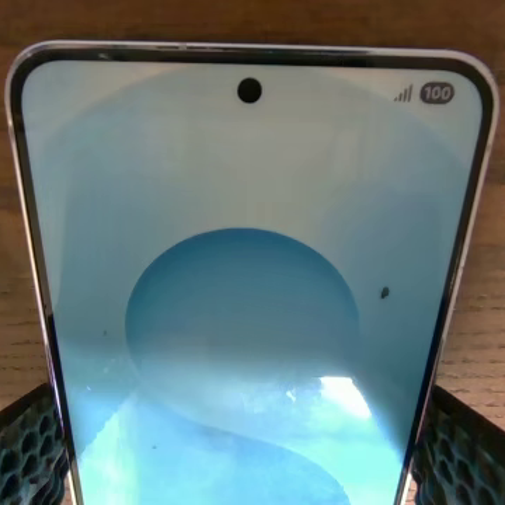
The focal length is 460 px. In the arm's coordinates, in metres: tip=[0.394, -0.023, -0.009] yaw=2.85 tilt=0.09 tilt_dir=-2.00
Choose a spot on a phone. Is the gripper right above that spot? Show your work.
Phone: at (251, 176)
Going straight down, the gripper lands at: (230, 414)
Error right in the image ≈ 0.003 m
Error up in the image ≈ 0.052 m
Image right, in the arm's axes = (cos(yaw), sin(yaw)) = (cos(2.85), sin(2.85)) = (-0.958, 0.287)
Image up, in the arm's axes = (-sin(yaw), cos(yaw)) = (-0.287, -0.958)
Move = error right * image right + error up * image up = 0.003 * (-0.958, 0.287) + 0.052 * (-0.287, -0.958) = (-0.018, -0.049) m
Target = tip + move = (0.394, -0.023) + (-0.018, -0.049) = (0.376, -0.072) m
Distance to move = sqrt((-0.018)^2 + (-0.049)^2) = 0.052 m
Lined up (within 0.02 m)? 0.052 >= 0.02, so no
